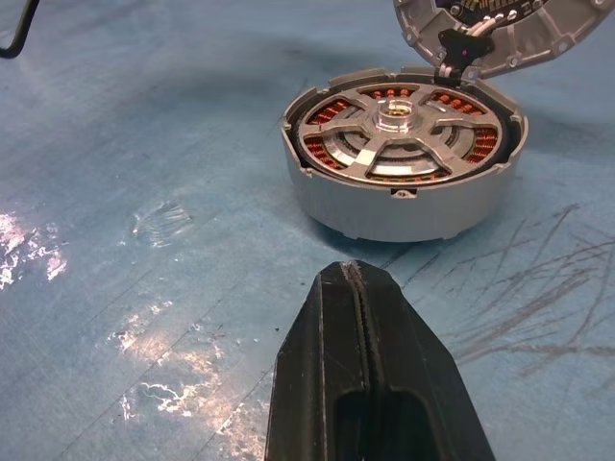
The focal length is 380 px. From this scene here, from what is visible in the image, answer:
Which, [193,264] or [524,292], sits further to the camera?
[193,264]

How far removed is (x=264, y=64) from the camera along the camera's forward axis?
0.943ft

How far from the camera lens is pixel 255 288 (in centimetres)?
14.6

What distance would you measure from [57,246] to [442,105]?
0.606 ft

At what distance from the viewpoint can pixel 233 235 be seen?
0.544 ft

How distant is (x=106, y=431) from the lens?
11.4 cm

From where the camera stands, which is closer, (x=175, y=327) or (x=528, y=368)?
(x=528, y=368)

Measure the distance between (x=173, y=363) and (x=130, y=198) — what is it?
100 millimetres

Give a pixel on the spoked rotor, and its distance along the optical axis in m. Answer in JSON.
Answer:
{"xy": [390, 133], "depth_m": 0.151}

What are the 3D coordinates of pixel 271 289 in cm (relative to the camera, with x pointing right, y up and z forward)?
(-1.2, -2.2, 14.5)

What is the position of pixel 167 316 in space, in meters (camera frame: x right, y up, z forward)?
(-0.051, -0.031, 0.141)

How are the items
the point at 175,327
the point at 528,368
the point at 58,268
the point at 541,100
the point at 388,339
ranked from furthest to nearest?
the point at 541,100, the point at 58,268, the point at 175,327, the point at 528,368, the point at 388,339

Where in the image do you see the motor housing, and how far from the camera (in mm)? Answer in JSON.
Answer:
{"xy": [403, 171], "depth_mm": 142}

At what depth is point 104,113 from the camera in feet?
0.853

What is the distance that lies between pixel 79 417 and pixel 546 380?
0.469 ft

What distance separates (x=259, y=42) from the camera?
12.57 inches

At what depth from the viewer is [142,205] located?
0.187m

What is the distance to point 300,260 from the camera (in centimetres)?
15.3

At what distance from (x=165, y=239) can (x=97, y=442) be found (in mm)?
82
